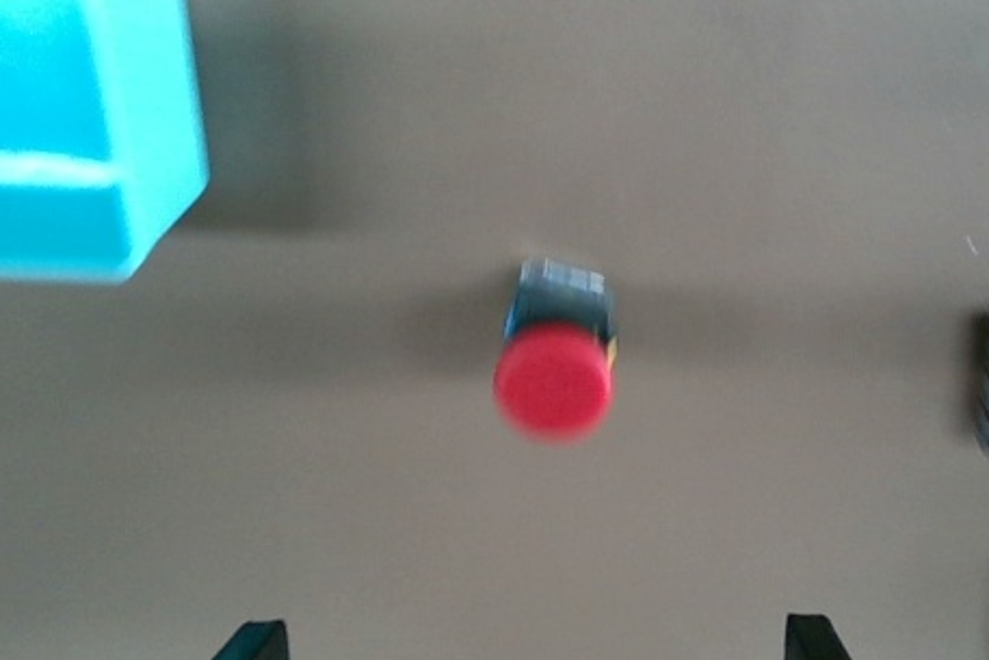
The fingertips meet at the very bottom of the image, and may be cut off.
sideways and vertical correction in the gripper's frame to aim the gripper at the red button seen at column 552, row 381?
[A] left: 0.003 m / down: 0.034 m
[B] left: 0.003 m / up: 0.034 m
[B] left: 0.003 m / up: 0.034 m
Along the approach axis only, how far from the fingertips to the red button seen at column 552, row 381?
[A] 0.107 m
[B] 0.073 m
[A] 0.107 m
